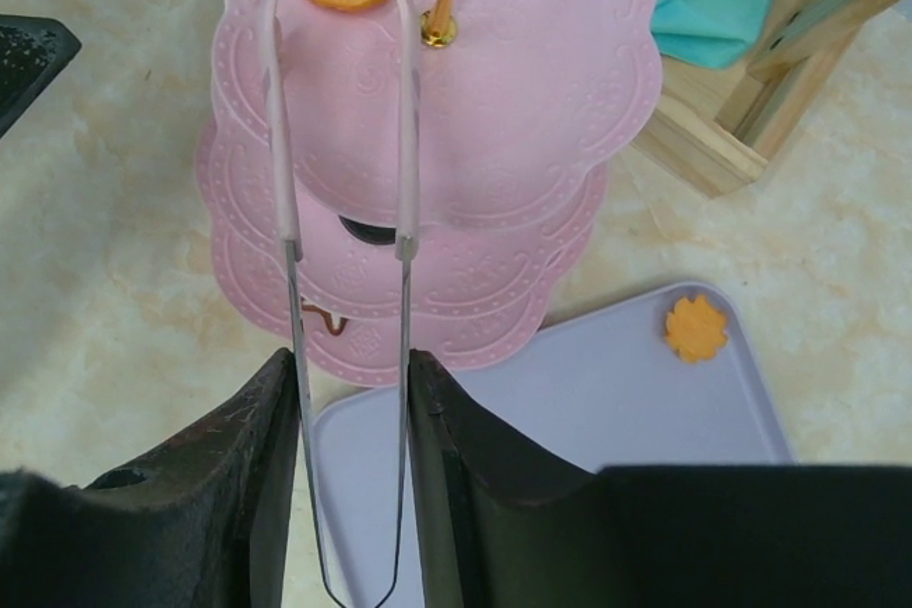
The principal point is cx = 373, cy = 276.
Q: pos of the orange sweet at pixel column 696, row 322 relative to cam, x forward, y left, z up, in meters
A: 0.401, -0.216, -0.031
